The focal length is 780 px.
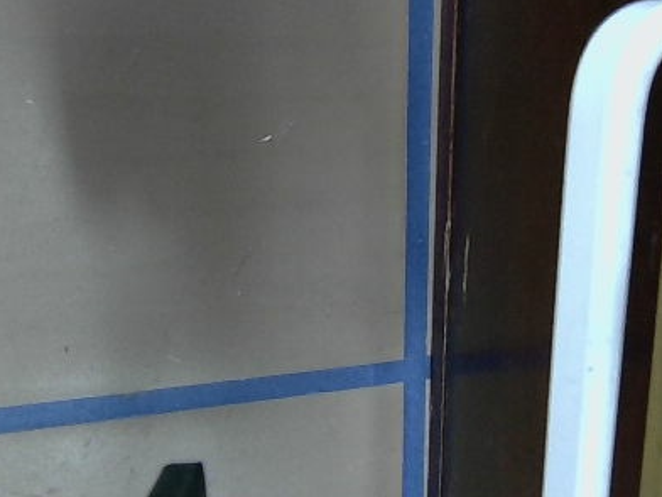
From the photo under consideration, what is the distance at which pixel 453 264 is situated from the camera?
0.300 metres

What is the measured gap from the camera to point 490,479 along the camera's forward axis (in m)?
0.283

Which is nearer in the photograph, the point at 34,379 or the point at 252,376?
the point at 34,379

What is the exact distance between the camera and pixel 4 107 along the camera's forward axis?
26.1 centimetres

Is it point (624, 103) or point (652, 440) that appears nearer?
point (624, 103)

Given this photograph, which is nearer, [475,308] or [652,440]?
[652,440]

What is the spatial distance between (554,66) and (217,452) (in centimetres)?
19.2

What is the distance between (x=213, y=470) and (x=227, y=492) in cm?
1.2

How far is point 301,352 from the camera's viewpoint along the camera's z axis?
309mm

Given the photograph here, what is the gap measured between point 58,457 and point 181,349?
59mm

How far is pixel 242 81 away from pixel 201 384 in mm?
114

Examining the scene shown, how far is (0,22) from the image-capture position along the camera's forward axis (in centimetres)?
25.5

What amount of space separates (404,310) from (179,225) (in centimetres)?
9.5

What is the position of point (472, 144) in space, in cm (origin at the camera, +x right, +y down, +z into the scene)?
(5.0, -3.7, 27.5)

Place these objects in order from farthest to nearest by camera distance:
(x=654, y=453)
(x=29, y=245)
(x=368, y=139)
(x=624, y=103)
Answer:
(x=368, y=139), (x=29, y=245), (x=654, y=453), (x=624, y=103)

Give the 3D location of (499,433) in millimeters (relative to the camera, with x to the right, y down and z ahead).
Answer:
(59, 65, 273)

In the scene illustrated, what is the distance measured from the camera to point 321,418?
1.042 ft

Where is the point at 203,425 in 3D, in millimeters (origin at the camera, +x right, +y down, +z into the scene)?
(-49, 68, 306)

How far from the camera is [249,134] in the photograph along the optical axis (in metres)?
0.283

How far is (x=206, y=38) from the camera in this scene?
0.272m

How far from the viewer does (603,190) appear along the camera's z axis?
139 millimetres

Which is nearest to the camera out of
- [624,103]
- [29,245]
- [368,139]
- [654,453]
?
[624,103]

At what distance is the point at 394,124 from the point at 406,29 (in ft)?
0.115
